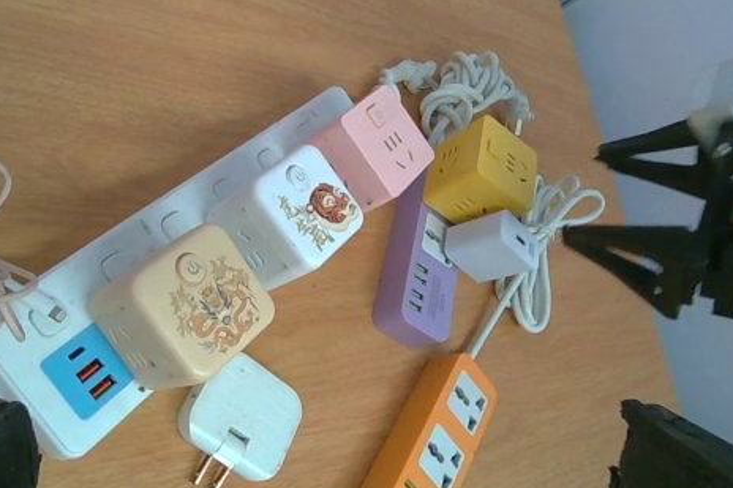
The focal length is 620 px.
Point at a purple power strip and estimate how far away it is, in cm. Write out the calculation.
Position in the image: (414, 300)
Edge pixels: (409, 344), (426, 205)
Size in pixels = √((426 − 409)² + (344 − 205)²) = 140 px
Physical size ≈ 10.7 cm
Distance from the camera = focal length × physical size ÷ size in pixels = 620 × 10.7 ÷ 140 = 47.4 cm
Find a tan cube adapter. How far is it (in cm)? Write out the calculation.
Position in the image: (190, 308)
Edge pixels: (121, 357), (249, 269)
Size in pixels = √((249 − 121)² + (357 − 269)²) = 155 px
Physical size ≈ 7.2 cm
Distance from the camera = focal length × physical size ÷ size in pixels = 620 × 7.2 ÷ 155 = 28.8 cm
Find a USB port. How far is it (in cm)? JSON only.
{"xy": [92, 365], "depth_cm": 29.0}
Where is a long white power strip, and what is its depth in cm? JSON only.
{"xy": [75, 403], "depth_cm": 28.1}
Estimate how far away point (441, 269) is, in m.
0.466
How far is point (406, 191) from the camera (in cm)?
49.6
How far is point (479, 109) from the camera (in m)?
0.571
